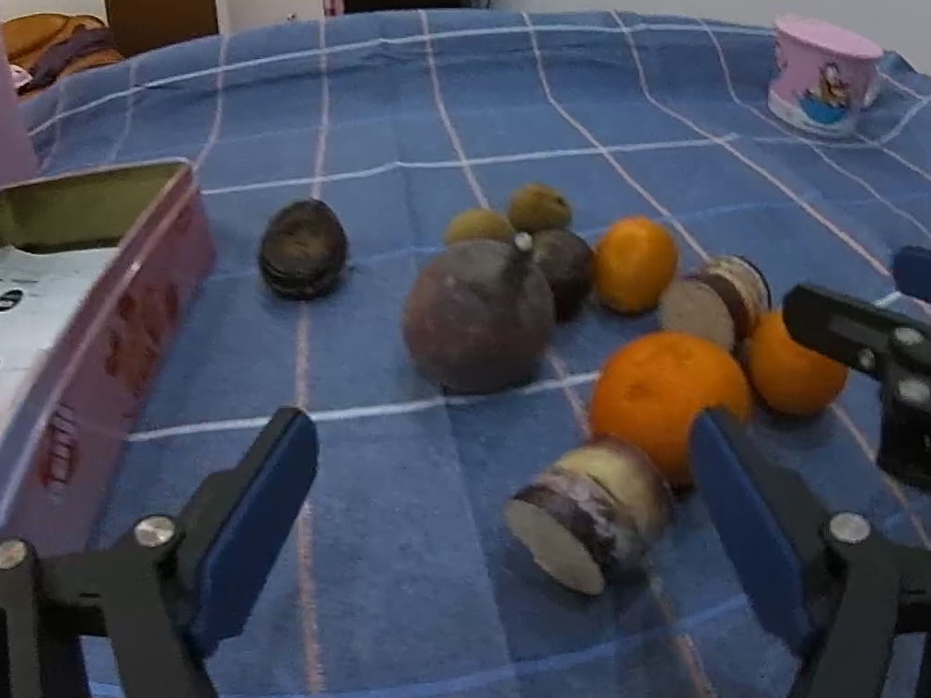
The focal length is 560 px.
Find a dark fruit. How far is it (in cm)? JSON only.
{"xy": [565, 261], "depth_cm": 21.0}
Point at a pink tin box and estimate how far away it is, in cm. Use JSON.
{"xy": [821, 90], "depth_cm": 39.6}
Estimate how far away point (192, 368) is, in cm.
18.7
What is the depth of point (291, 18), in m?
2.872
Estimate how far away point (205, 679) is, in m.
0.046
